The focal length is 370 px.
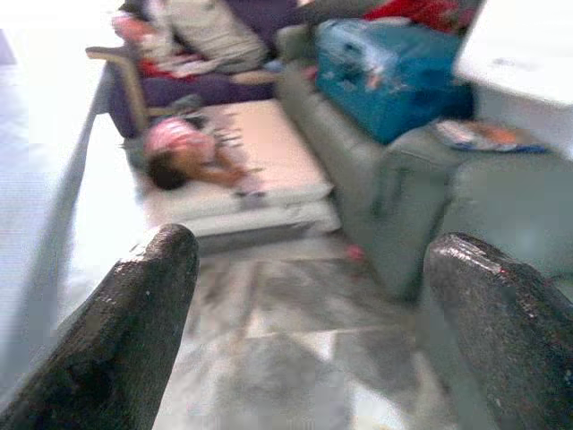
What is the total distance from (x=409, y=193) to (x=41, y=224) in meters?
0.810

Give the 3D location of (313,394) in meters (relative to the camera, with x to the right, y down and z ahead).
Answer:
(0.063, 0.462, 0.927)

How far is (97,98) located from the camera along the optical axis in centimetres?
57.9

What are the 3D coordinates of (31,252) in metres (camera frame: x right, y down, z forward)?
(-0.194, 0.030, 0.275)

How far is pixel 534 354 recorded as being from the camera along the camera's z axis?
6.4cm

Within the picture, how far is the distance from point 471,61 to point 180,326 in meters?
1.008

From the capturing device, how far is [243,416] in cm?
88.4

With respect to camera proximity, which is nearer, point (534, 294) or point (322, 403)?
point (534, 294)

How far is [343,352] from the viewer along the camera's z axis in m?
1.021

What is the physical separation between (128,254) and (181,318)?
19 millimetres

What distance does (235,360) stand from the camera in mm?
996

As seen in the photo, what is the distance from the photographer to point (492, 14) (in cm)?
83.5

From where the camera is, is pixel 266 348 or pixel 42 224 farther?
pixel 266 348

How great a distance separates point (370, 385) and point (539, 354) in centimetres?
99.7

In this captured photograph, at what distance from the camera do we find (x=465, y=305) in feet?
0.275

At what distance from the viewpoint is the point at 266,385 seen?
0.943 meters

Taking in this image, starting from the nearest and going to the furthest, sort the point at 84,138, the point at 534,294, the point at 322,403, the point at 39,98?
1. the point at 534,294
2. the point at 84,138
3. the point at 39,98
4. the point at 322,403

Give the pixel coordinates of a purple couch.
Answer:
[206,85]
